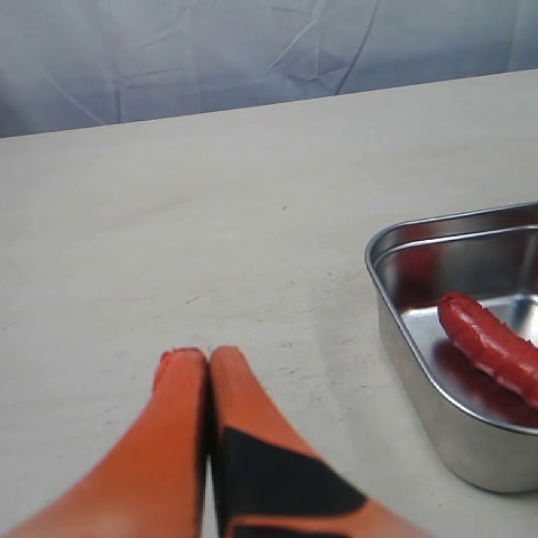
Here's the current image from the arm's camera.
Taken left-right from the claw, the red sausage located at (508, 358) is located 15.7 cm to the right.
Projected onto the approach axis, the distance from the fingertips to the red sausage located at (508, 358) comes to 14.8 cm.
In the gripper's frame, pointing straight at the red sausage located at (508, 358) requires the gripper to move down.
